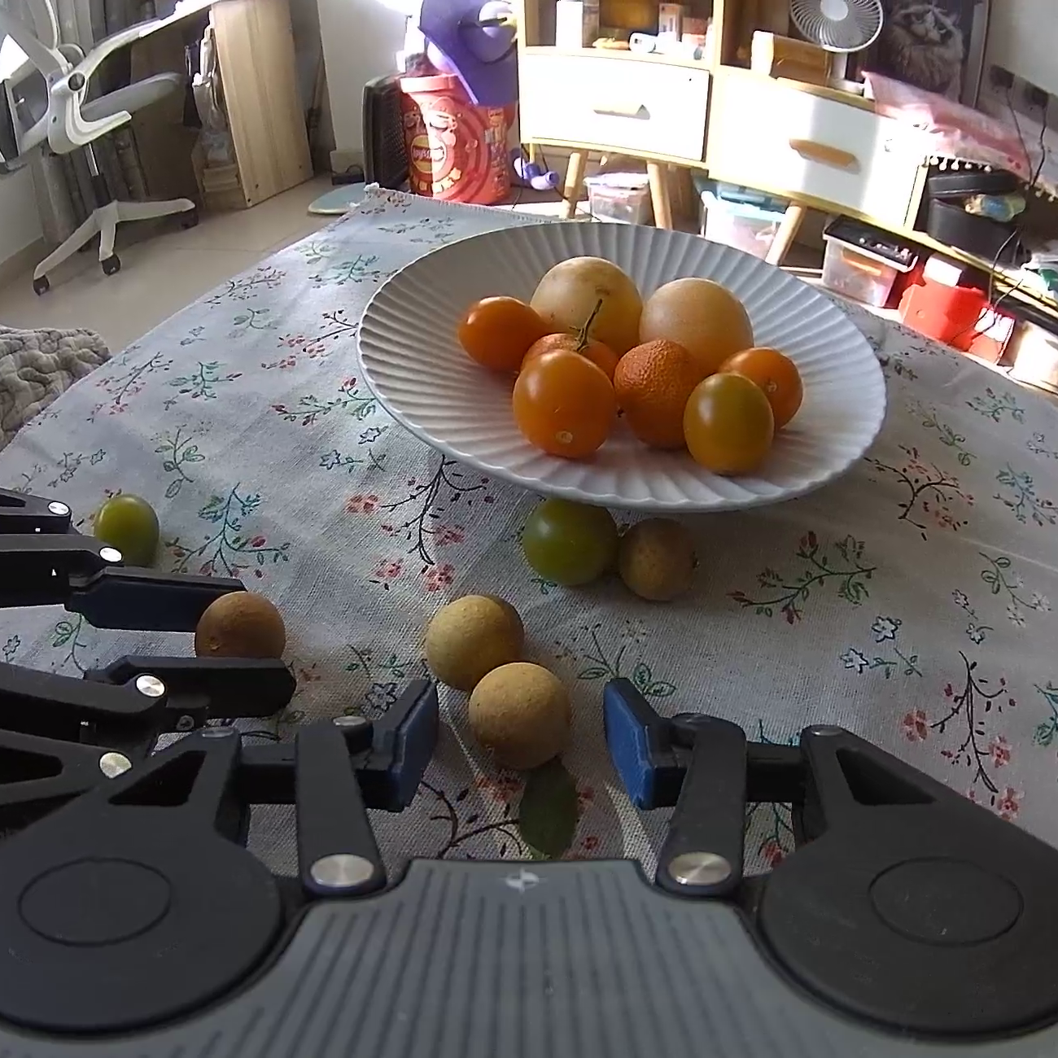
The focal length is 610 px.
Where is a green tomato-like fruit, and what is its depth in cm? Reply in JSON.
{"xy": [568, 542], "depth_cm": 13.5}
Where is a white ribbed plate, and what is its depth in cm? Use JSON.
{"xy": [428, 391], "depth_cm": 15.6}
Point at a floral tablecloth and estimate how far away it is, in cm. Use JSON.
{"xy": [973, 587], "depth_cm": 13.9}
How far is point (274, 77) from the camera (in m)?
0.95
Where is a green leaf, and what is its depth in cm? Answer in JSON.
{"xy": [550, 806], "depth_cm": 11.1}
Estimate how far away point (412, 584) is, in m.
0.14
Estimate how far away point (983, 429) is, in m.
0.19
